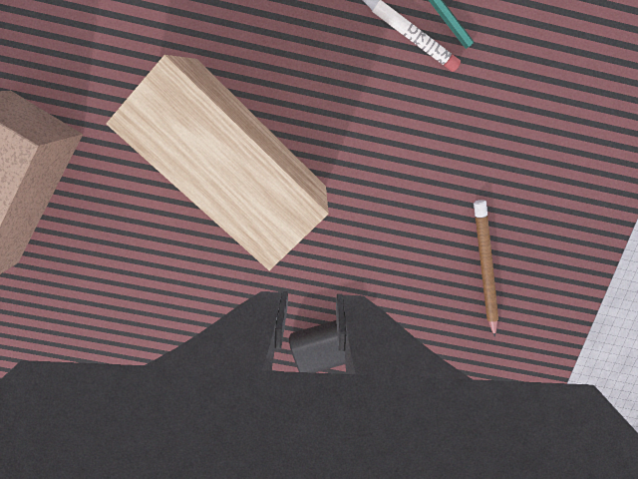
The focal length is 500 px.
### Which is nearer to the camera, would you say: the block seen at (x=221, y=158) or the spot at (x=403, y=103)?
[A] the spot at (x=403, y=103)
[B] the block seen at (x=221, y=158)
B

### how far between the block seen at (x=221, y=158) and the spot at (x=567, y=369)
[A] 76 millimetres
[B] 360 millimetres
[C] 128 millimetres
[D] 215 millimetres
B

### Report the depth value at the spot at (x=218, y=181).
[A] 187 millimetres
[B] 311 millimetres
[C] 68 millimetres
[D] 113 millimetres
B

